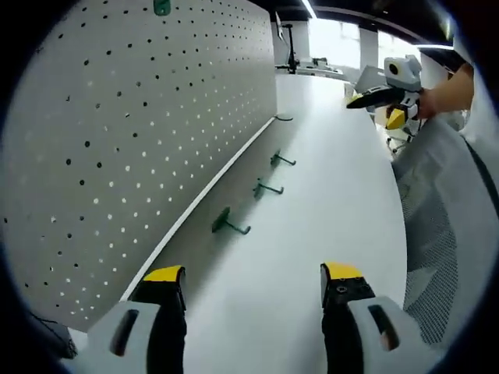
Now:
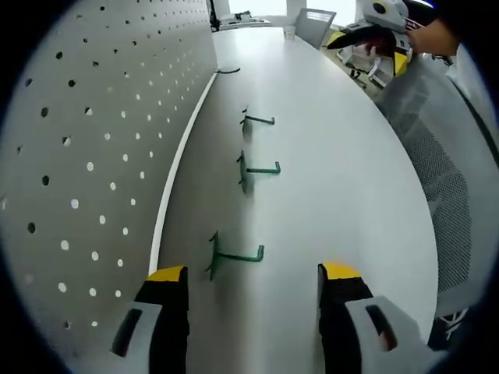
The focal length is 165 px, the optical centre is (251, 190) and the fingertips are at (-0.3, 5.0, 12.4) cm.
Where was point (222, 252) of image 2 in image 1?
[227, 221]
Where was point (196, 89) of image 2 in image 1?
[251, 127]
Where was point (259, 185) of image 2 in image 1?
[265, 196]
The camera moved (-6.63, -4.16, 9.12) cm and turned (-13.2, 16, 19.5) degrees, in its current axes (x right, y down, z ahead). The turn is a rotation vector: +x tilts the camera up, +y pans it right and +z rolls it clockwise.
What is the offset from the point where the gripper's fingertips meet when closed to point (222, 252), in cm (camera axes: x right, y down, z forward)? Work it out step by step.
Same point in image 1: (227, 221)
Lens distortion: small
Corrected for the turn = (227, 221) rotated by (13.2, -16, -19.5) degrees = (185, 199)
Shift in y = 199 - 252 = -53 px
Pixels from centre = 199 - 190 = 9 px
Depth = (focal length * move down - pixels from centre * move ahead) / shift = (165 * (-4.16) - 9 * 9.12) / (-53) = (-686.4 - 82.08) / (-53) = -768.48 / (-53) = 14.5 cm
Right of the camera: about -2.7 cm
Down from the camera: about 5.8 cm
Offset = (right, down, depth) - fingertips = (-2.7, 5.8, 14.5) - (-0.3, 5.0, 12.4) = (-2.4, 0.8, 2.1) cm
Between the fingers? no
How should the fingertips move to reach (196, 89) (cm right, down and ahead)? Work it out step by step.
Same point in image 1: (251, 127)
Lens distortion: too large to triangulate
Depth: about 22.9 cm
Right of the camera: about -9.2 cm
Down from the camera: about -17.1 cm
Offset = (right, down, depth) - fingertips = (-9.2, -17.1, 22.9) - (-0.3, 5.0, 12.4) = (-8.9, -22.1, 10.5) cm
Between the fingers? no
